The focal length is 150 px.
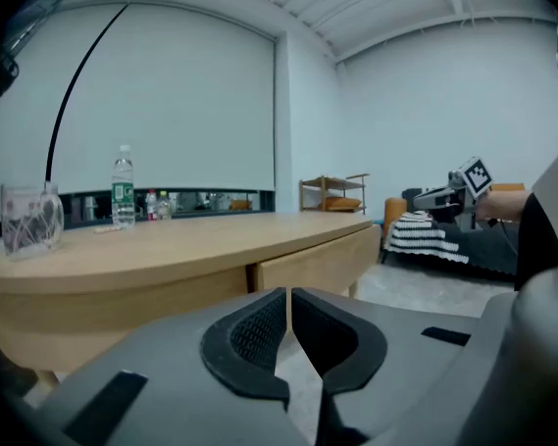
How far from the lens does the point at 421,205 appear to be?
249 mm

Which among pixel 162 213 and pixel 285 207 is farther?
pixel 285 207

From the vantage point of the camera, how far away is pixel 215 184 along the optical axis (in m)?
1.005

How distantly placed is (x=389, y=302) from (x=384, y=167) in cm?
147.5

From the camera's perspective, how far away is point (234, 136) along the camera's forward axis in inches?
40.98

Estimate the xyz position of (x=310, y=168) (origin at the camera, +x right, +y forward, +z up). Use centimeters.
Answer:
(28.2, 127.0, 49.7)

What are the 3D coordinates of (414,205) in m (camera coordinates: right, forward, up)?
(0.320, 0.274, 0.039)

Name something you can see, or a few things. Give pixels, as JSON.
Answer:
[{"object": "drawer", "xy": [316, 264]}, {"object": "bottle", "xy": [123, 186]}, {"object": "coffee table", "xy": [183, 240]}]

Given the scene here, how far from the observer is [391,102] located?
115.4cm

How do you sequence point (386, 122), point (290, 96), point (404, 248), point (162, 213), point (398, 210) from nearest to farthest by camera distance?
point (162, 213)
point (404, 248)
point (398, 210)
point (290, 96)
point (386, 122)

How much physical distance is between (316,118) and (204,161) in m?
1.149

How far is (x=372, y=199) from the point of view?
1.575m

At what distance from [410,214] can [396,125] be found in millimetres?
1049

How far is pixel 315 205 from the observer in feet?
4.451

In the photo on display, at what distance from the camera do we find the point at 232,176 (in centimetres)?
107.7

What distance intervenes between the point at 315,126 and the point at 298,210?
868mm

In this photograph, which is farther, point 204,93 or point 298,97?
point 298,97

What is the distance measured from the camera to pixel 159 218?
696 millimetres
